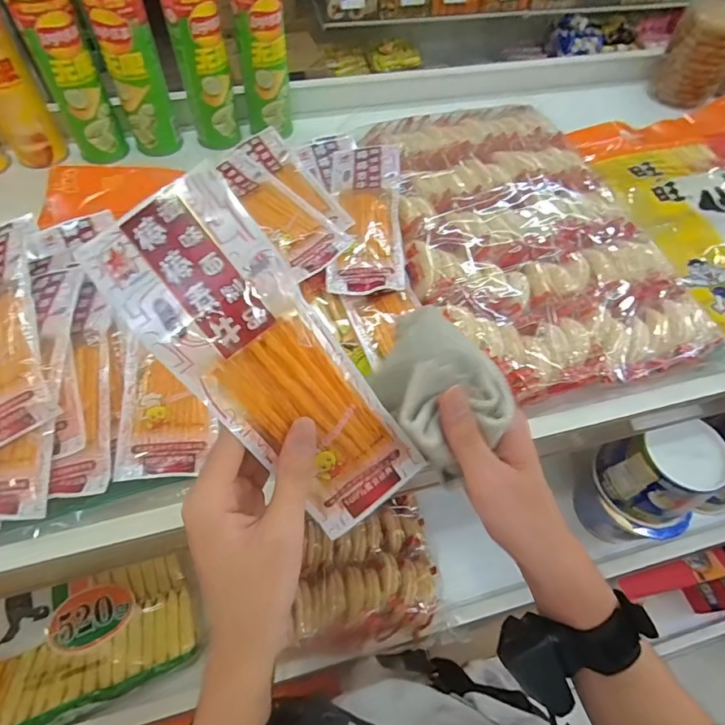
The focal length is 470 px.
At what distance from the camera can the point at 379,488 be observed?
0.321 m

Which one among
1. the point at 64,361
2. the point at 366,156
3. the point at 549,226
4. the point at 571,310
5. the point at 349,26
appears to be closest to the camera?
the point at 64,361

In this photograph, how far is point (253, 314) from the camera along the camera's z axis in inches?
9.78

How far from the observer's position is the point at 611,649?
0.319m

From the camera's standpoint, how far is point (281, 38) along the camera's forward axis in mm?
624

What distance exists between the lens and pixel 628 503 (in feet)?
2.026

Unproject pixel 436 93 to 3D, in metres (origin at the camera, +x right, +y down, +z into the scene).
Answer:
(0.185, -0.670, 1.166)

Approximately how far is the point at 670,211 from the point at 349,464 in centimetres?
58.7

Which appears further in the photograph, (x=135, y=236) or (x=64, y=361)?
(x=64, y=361)

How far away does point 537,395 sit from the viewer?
1.458 feet

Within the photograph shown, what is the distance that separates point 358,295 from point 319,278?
0.178 ft

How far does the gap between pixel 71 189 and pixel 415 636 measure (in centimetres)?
70.3

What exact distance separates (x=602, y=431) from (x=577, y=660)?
1.353 ft

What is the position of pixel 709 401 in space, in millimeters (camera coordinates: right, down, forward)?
(468, 53, 633)

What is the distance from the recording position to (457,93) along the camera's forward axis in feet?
3.770

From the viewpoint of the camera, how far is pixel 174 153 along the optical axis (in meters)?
0.698

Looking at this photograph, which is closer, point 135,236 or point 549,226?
point 135,236

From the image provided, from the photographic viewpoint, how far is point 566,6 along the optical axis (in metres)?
2.211

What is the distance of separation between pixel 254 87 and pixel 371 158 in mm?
220

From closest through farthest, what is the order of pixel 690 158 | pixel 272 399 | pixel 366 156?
1. pixel 272 399
2. pixel 366 156
3. pixel 690 158

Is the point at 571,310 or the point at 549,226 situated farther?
the point at 549,226

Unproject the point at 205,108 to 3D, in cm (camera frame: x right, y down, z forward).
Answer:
(-22.2, -35.9, 66.2)

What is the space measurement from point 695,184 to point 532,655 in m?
0.663
